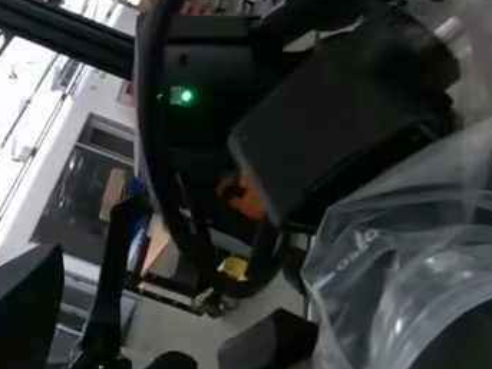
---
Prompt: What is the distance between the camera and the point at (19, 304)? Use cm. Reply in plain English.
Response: The point at (19, 304) has a depth from the camera of 7.3 centimeters.

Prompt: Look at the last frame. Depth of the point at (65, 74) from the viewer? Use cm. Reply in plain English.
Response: The point at (65, 74) is at a depth of 388.6 centimeters.

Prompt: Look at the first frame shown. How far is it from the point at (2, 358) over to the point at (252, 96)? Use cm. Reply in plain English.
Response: A straight line from the point at (2, 358) to the point at (252, 96) would be 13.2 centimeters long.

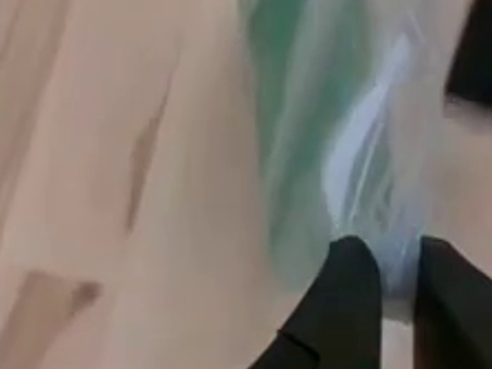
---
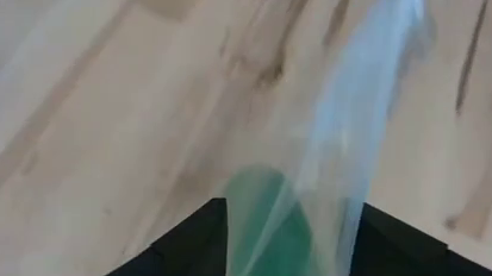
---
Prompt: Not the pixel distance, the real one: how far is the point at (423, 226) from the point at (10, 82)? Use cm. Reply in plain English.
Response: The segment joining the point at (423, 226) and the point at (10, 82) has a length of 29.4 centimeters.

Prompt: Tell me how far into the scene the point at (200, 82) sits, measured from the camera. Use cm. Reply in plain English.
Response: Relative to the camera, the point at (200, 82) sits at a depth of 28.0 centimeters.

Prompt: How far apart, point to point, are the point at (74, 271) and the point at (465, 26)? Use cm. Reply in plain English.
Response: Going straight from the point at (74, 271) to the point at (465, 26) covers 36.0 centimeters.

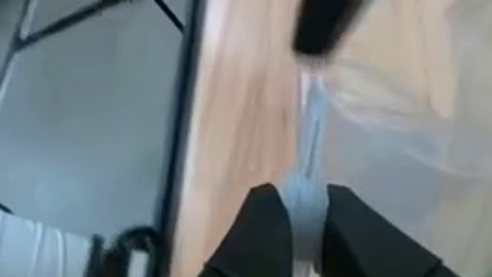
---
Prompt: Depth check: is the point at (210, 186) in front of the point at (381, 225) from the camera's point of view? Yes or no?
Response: No.

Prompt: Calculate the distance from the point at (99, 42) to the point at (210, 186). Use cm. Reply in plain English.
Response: The segment joining the point at (99, 42) and the point at (210, 186) has a length of 182.2 centimeters.

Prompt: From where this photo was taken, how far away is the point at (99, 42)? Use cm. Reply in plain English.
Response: The point at (99, 42) lies at roughly 203.7 centimeters from the camera.

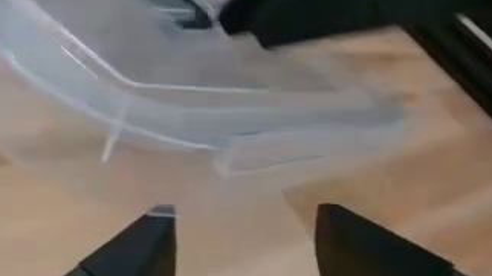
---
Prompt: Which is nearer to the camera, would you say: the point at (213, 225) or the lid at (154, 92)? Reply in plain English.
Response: The nearer to the camera, of the point at (213, 225) and the lid at (154, 92), is the point at (213, 225).

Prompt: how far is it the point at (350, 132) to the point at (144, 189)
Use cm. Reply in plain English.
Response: Straight-line distance, the point at (350, 132) to the point at (144, 189): 15.5 centimeters.

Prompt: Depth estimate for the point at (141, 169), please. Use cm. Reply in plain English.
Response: In this image, the depth of the point at (141, 169) is roughly 20.4 centimeters.

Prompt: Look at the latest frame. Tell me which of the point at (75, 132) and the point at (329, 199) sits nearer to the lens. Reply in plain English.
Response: The nearer to the camera, of the point at (75, 132) and the point at (329, 199), is the point at (75, 132).

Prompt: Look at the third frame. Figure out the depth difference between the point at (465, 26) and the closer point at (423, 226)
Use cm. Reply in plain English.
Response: The front-to-back separation from the point at (423, 226) back to the point at (465, 26) is 8.9 centimeters.

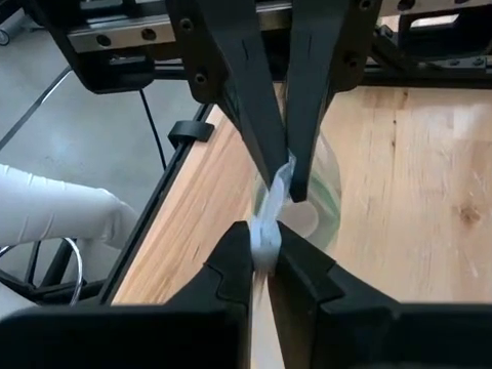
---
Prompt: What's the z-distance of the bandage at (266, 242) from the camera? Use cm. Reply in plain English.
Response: Along the camera's viewing axis, the bandage at (266, 242) is 8.8 centimeters out.

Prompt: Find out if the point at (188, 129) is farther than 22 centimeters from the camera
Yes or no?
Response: Yes.

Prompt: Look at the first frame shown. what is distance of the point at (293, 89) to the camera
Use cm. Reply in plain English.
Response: The range from the camera to the point at (293, 89) is 12.5 centimeters.

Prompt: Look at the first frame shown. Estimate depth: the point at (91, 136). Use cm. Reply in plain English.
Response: Relative to the camera, the point at (91, 136) sits at a depth of 390.2 centimeters.

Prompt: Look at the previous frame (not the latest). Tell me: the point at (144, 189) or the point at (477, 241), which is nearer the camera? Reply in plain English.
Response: Looking at the point at (144, 189) and the point at (477, 241), what sits nearer the lens is the point at (144, 189).

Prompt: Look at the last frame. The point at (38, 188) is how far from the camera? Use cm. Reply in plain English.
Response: The estimated depth of the point at (38, 188) from the camera is 66.9 centimeters.

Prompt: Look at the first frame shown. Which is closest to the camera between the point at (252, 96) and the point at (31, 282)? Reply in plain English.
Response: Between the point at (31, 282) and the point at (252, 96), the nearer to the camera turns out to be the point at (31, 282).

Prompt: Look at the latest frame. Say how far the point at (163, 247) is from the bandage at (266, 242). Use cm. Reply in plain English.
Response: The point at (163, 247) and the bandage at (266, 242) are 26.5 centimeters apart.

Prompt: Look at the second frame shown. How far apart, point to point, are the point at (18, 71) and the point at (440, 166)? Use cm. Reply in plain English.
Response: The straight-line distance between the point at (18, 71) and the point at (440, 166) is 15.9 centimeters.

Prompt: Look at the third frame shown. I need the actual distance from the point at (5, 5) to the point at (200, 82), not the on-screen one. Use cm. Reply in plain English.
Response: A string stretched from the point at (5, 5) to the point at (200, 82) would measure 16.1 centimeters.

